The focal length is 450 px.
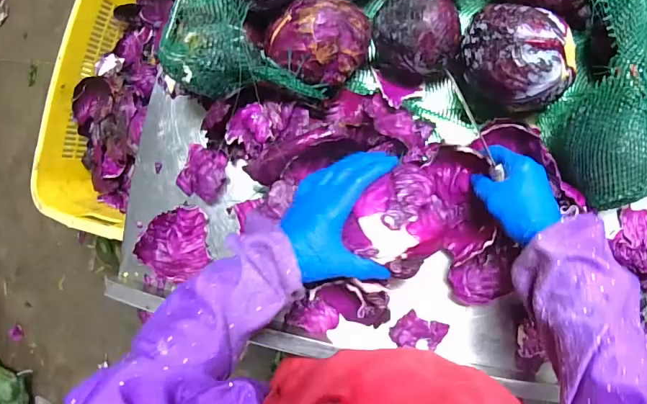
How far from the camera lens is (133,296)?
0.51 m

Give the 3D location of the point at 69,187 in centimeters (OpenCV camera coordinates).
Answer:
(-60.2, -4.7, 92.1)

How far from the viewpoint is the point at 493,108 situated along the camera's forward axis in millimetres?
478

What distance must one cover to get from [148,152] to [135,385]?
0.35 m

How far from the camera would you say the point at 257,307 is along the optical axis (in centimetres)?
37.3

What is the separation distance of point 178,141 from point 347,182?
0.25m

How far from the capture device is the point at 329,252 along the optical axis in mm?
414

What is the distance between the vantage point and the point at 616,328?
0.29 m

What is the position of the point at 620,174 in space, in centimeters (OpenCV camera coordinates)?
(29.1, -3.3, 36.9)

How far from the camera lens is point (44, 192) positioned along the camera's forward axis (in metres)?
0.81

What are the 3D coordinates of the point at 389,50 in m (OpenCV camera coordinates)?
(0.066, -0.164, 0.458)

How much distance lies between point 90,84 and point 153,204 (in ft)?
1.81

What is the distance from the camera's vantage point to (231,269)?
1.224 feet

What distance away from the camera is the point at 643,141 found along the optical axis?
0.35 meters

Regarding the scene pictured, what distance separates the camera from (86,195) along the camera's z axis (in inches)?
35.67
